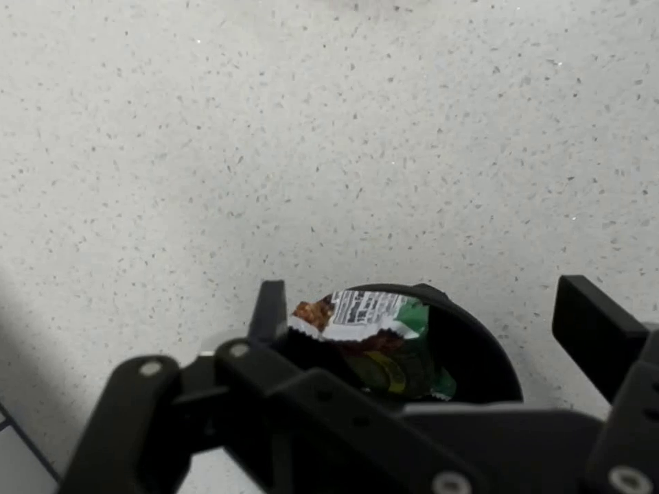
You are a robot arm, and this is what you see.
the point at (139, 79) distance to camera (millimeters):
288
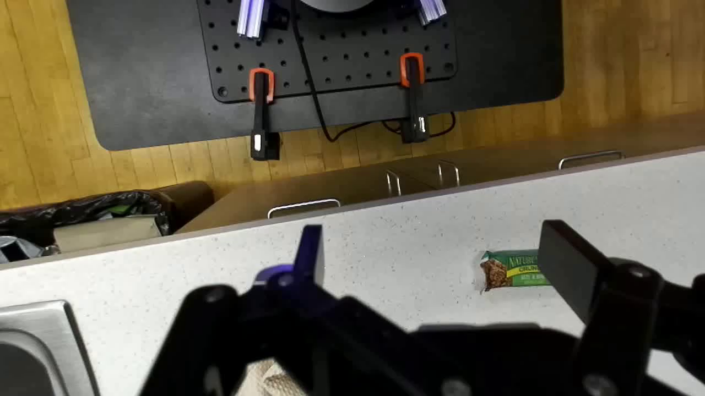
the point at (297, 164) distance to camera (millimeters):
1333
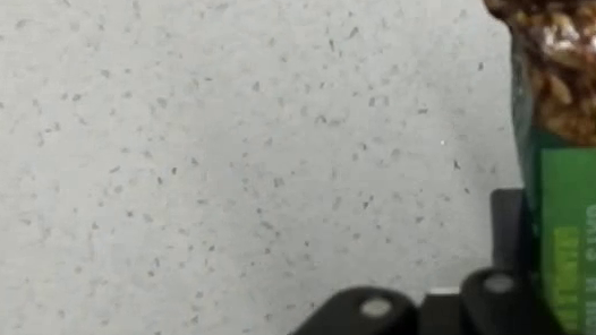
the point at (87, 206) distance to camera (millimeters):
336
